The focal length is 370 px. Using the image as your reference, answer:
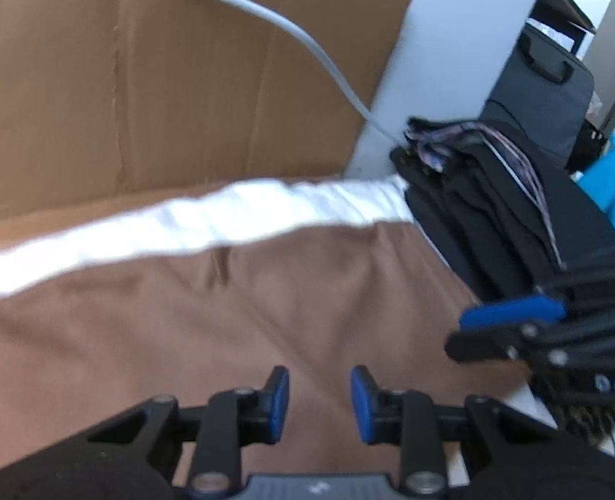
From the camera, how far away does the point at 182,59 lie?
0.23 m

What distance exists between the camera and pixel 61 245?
224 mm

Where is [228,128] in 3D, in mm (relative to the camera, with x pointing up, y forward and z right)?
(104, 298, -67)

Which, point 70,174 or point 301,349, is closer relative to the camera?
point 301,349

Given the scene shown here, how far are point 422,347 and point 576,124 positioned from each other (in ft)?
2.55

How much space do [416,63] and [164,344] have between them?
1.088 ft

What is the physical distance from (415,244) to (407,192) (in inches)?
2.88

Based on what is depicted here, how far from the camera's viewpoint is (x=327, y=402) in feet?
0.62

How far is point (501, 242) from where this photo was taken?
24.7 cm

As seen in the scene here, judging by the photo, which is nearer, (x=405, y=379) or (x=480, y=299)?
(x=405, y=379)

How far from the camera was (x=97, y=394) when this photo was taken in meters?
0.16

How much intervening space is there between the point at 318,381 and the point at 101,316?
0.13m

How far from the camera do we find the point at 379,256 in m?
0.28

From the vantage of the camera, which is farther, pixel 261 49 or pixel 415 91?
pixel 415 91

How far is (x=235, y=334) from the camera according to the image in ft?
0.68

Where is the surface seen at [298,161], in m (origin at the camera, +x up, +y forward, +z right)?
(0.087, 0.356, -0.009)

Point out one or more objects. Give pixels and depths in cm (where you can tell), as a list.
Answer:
- brown garment [224, 325]: 21.1 cm
- white band [174, 231]
- open cardboard box [149, 78]: 23.5 cm
- grey cable [273, 18]

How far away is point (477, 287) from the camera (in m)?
0.28
